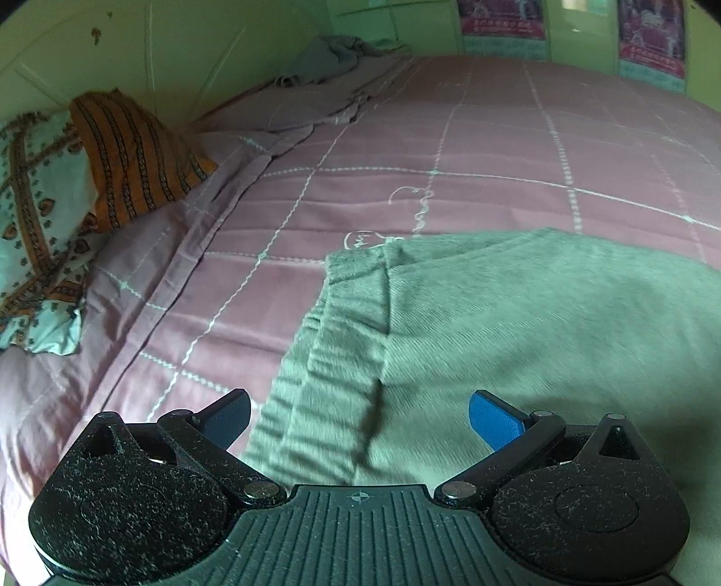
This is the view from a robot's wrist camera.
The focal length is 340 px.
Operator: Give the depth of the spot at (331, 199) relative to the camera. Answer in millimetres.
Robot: 370 millimeters.
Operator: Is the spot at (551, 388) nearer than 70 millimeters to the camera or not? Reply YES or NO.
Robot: NO.
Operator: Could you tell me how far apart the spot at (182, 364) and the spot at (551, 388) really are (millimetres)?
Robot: 292 millimeters.
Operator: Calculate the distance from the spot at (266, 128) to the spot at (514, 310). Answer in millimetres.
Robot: 526 millimeters.
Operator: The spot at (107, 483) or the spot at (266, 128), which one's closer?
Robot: The spot at (107, 483).
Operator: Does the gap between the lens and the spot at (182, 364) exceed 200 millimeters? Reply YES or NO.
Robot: YES.
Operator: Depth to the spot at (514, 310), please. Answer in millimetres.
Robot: 213 millimeters.
